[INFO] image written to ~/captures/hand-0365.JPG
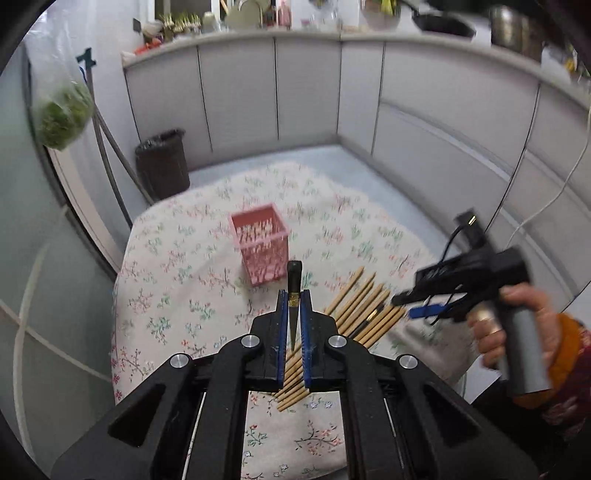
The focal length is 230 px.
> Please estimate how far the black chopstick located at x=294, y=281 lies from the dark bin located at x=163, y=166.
106.9 cm
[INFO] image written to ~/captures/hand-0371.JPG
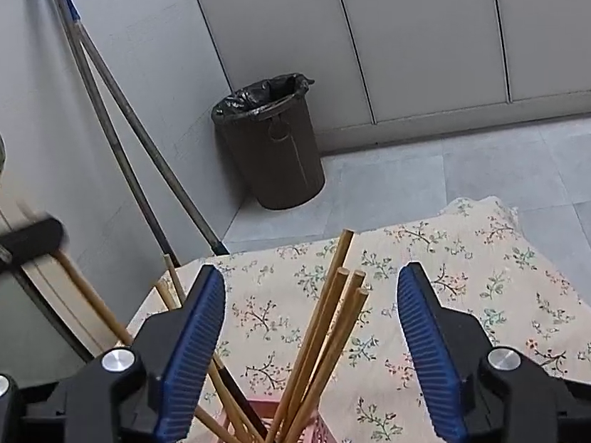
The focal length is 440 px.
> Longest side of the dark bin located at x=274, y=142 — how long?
37.4 cm
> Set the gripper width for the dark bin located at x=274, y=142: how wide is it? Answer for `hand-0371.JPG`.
24.3 cm
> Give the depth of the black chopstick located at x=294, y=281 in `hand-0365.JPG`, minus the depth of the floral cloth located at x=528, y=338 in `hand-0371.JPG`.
-24.1 cm
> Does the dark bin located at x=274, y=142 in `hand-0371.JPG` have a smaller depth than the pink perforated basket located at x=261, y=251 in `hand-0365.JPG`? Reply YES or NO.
NO
